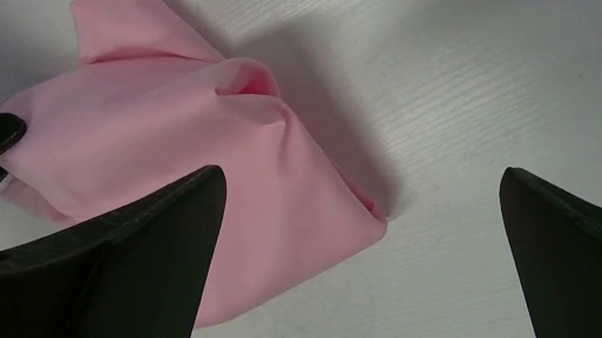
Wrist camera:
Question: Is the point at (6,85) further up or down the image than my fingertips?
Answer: up

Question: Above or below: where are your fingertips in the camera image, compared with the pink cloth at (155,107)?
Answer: below

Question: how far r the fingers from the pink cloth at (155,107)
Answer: 106 mm

